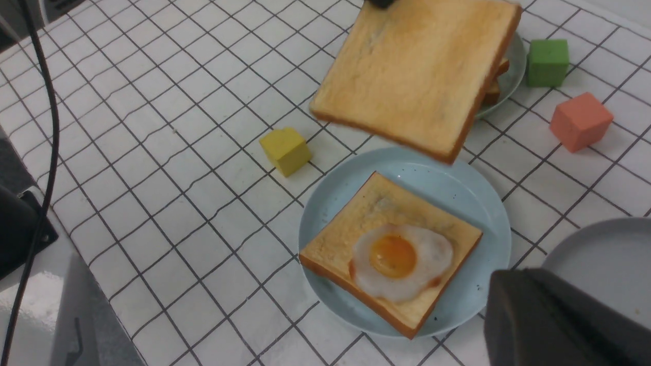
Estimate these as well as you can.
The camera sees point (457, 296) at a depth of 0.394 meters.
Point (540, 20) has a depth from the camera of 0.548 meters.
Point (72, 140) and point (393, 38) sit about 0.419 meters from each other.
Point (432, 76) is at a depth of 0.331 meters.
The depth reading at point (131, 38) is 0.659 meters.
